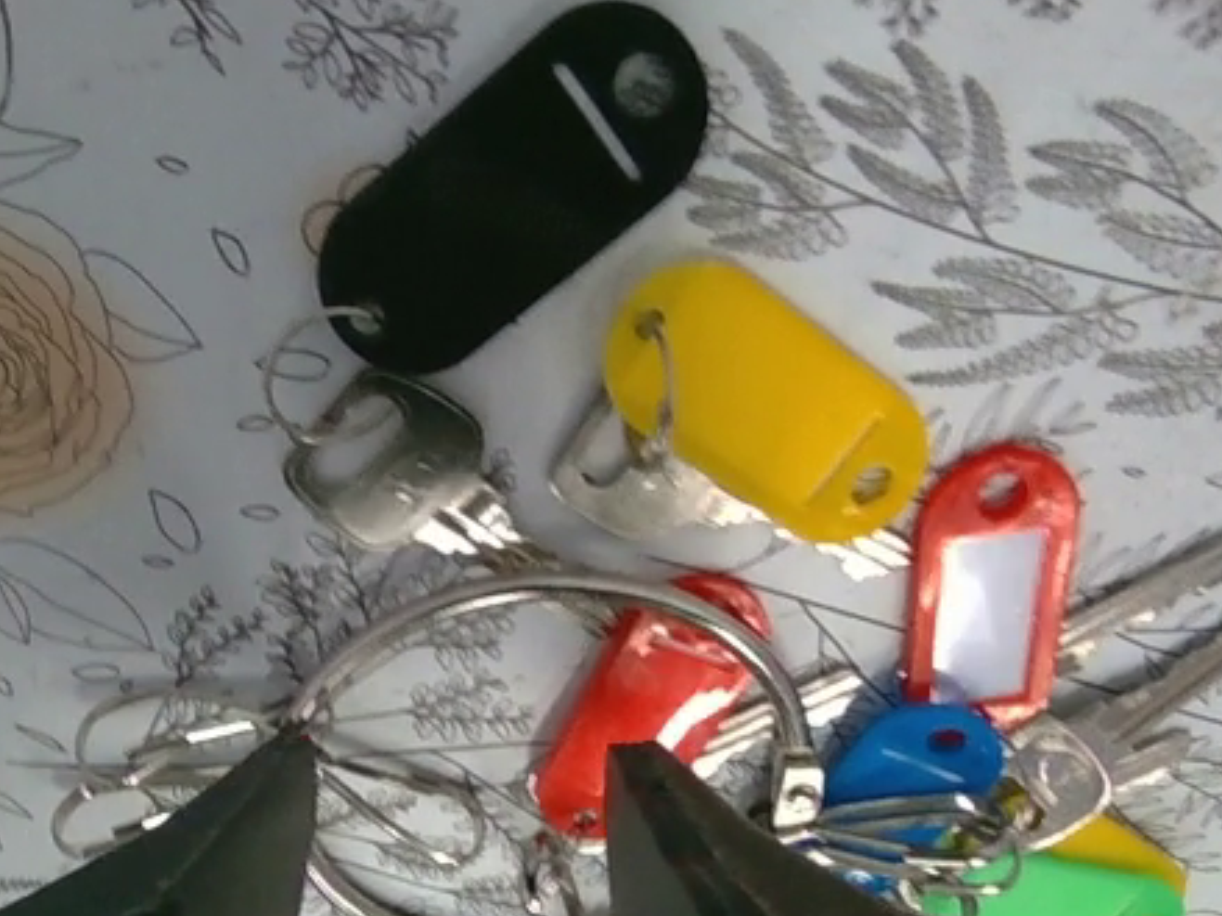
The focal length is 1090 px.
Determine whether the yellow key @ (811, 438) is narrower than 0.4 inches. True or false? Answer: false
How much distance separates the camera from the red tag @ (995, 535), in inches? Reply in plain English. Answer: The range from the camera to the red tag @ (995, 535) is 5.9 inches.
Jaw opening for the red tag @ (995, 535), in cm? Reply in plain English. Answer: The red tag @ (995, 535) is approximately 2.3 centimeters in width.
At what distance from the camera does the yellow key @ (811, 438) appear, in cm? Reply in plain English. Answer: The range from the camera to the yellow key @ (811, 438) is 13.7 centimeters.
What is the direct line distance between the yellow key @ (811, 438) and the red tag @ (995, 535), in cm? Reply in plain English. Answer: A straight line from the yellow key @ (811, 438) to the red tag @ (995, 535) would be 3.3 centimeters long.
